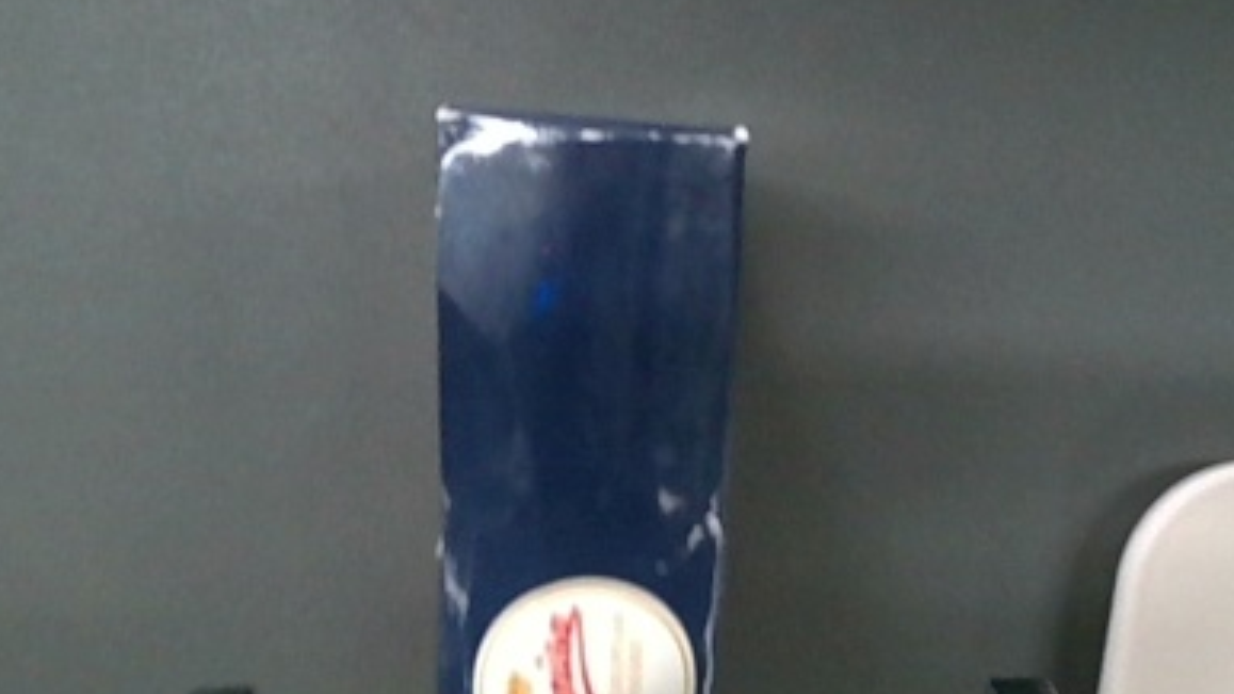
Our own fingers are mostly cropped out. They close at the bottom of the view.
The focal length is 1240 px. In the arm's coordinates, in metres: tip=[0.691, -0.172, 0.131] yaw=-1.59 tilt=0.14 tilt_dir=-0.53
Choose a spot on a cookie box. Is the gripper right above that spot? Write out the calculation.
Cookie box: at (589, 590)
Spot straight below the gripper: (610, 652)
Error right in the image ≈ -0.003 m
Error up in the image ≈ 0.009 m
Image right, in the arm's axes = (cos(yaw), sin(yaw)) = (cos(-1.59), sin(-1.59)) = (-0.019, -1.000)
Image up, in the arm's axes = (-sin(yaw), cos(yaw)) = (1.000, -0.019)
Move = error right × image right + error up × image up = -0.003 × (-0.019, -1.000) + 0.009 × (1.000, -0.019) = (0.009, 0.003) m
New position = tip + move = (0.691, -0.172) + (0.009, 0.003) = (0.700, -0.169) m
Length of the move = √(0.009² + 0.003²) = 0.009 m
Lined up (within 0.02 m)? 0.009 < 0.02, so yes
